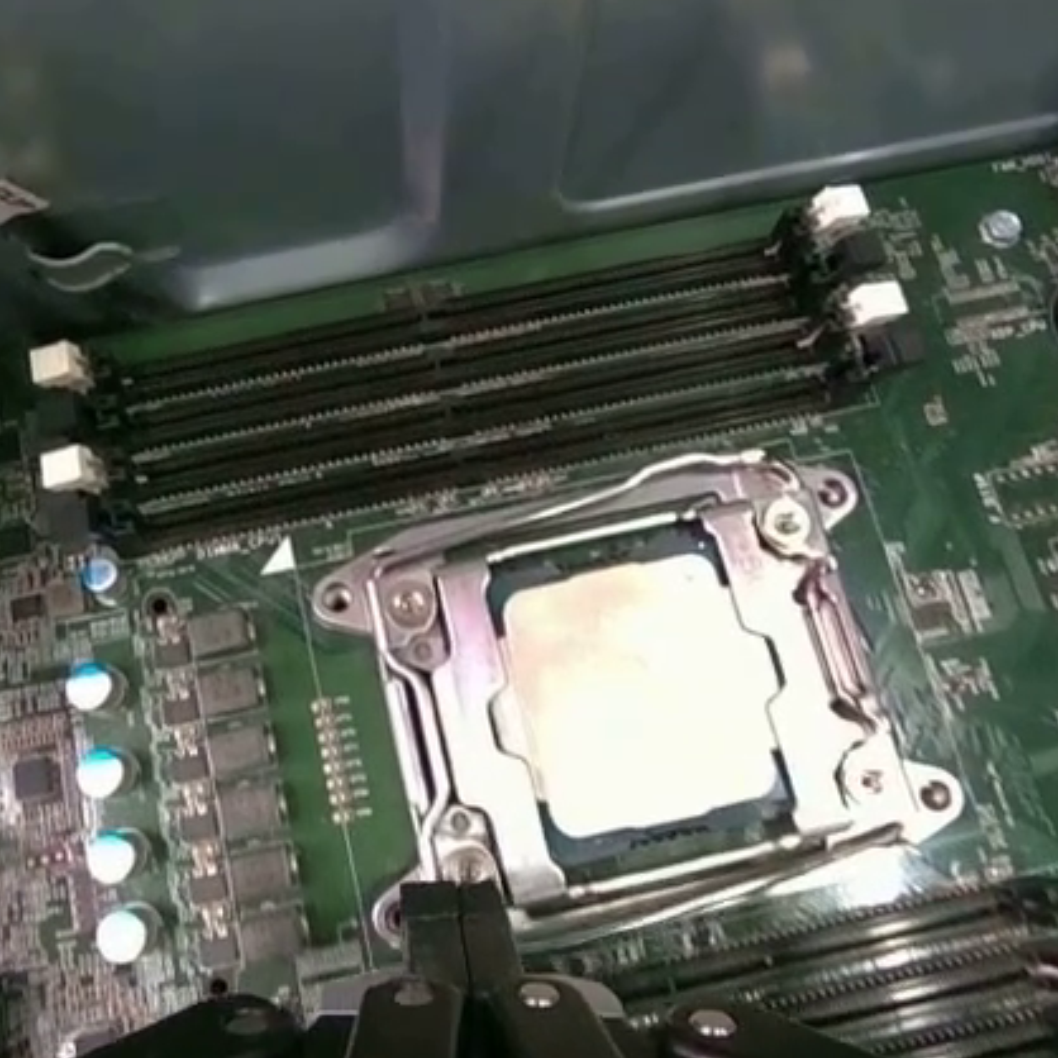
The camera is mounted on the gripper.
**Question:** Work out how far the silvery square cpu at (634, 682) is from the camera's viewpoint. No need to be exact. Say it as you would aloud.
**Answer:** seventeen centimetres

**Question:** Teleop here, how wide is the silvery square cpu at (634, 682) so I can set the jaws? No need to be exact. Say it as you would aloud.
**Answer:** five centimetres

